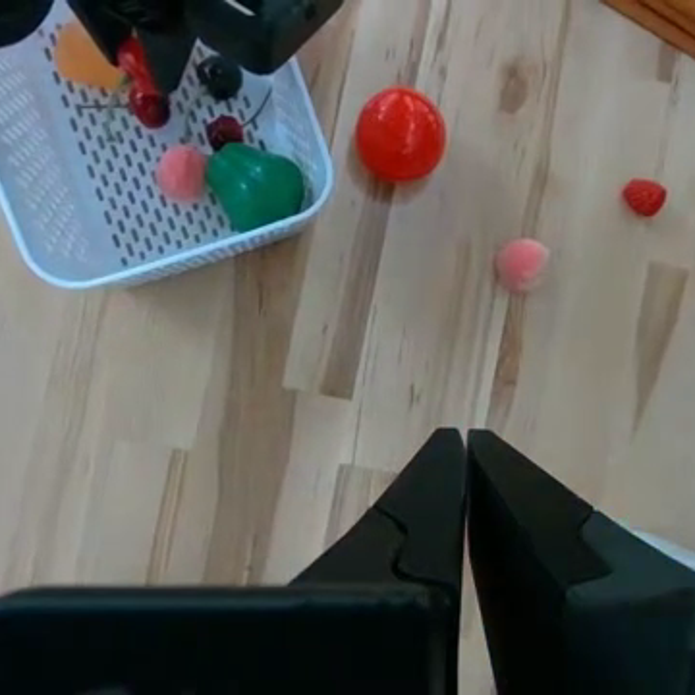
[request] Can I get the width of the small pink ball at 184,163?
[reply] 1.0 inches
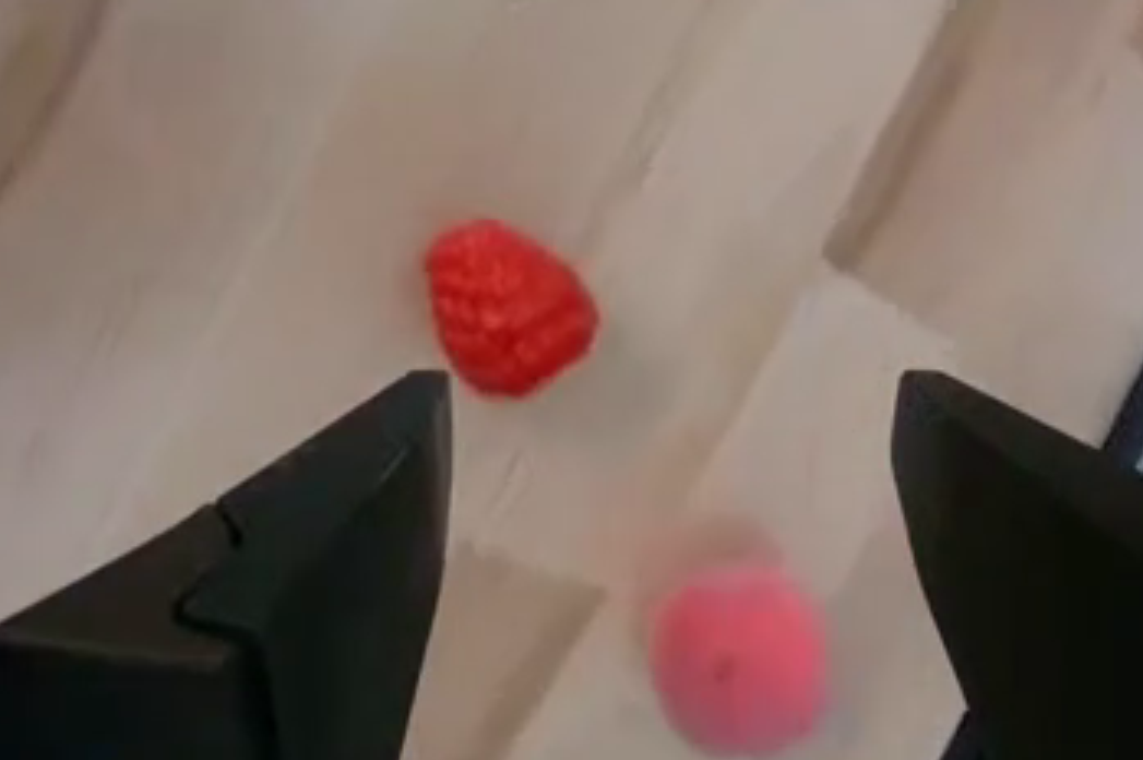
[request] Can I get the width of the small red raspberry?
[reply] 0.8 inches
